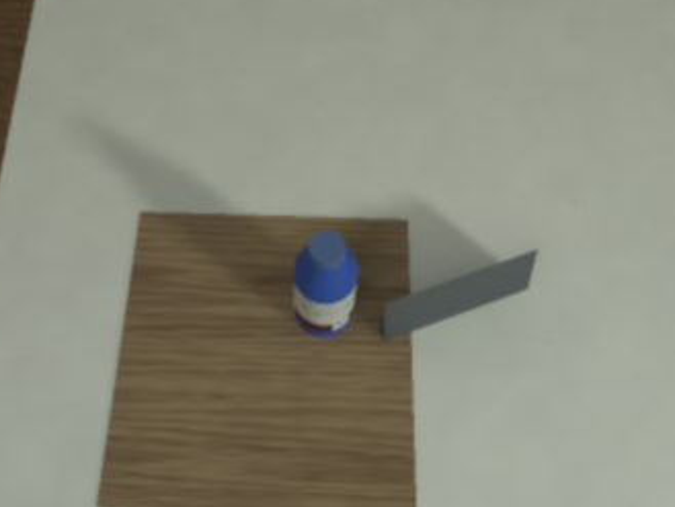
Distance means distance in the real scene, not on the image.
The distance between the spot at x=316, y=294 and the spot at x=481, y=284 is 168 mm.
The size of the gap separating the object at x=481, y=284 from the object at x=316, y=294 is 28 mm.
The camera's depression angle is 63°.
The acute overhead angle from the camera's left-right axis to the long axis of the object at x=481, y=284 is 22°.
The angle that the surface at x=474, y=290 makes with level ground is 78°.
